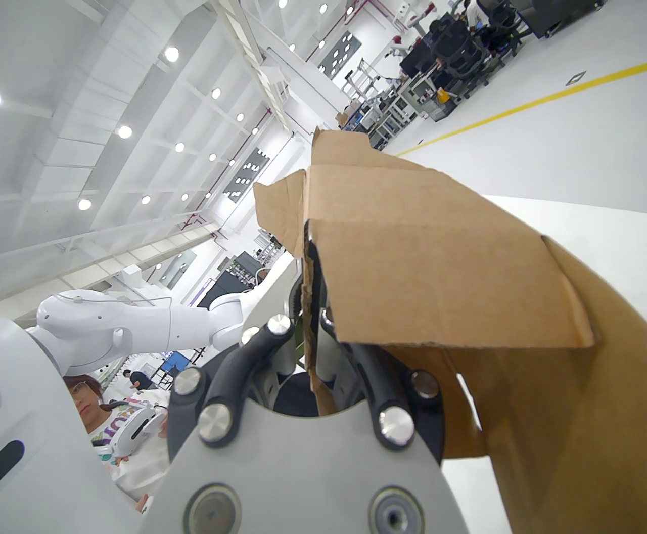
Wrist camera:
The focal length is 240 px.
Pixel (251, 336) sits 8.3 centimeters from the camera.
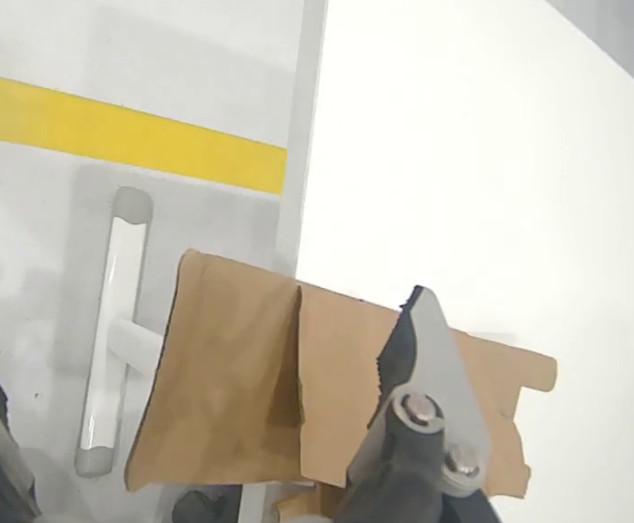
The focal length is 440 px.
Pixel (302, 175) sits 17.5 centimeters from the camera.
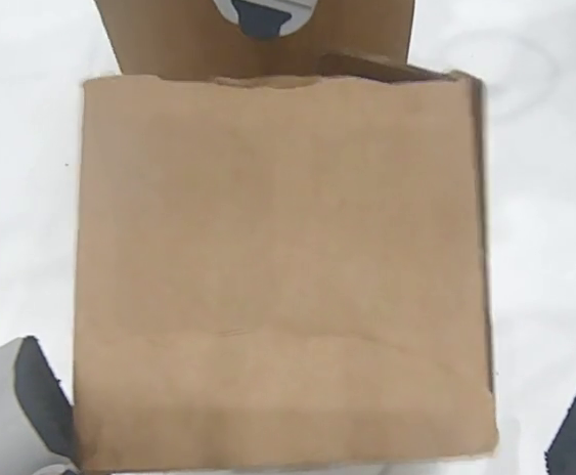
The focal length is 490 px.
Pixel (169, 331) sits 9.7 centimeters from the camera.
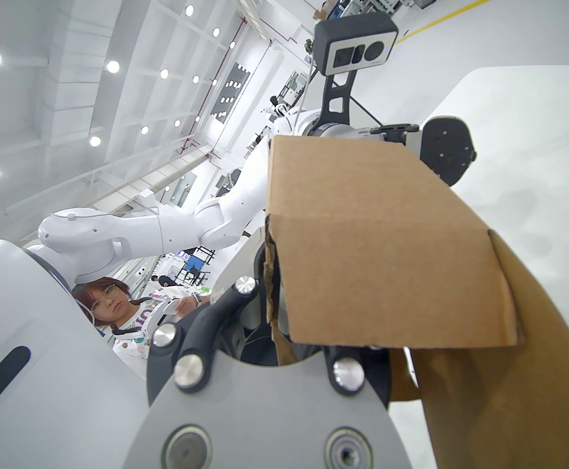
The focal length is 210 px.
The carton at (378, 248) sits 6.9 centimeters from the camera.
